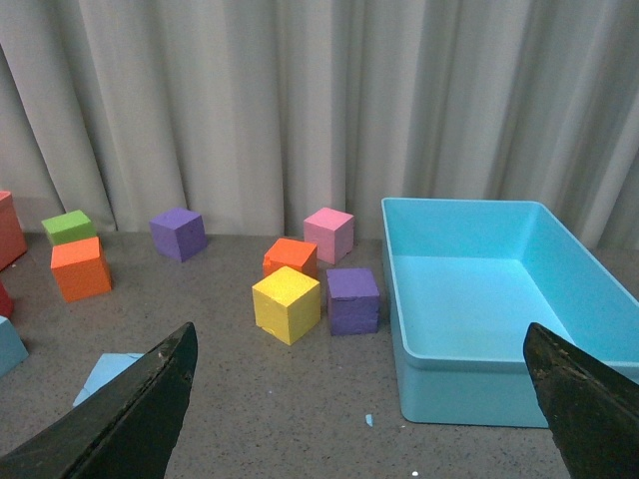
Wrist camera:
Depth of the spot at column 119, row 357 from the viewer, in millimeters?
384 millimeters
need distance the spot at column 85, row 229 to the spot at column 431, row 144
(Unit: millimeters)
588 millimeters
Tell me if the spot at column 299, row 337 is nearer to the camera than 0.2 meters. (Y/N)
N
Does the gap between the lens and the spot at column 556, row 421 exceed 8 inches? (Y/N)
N
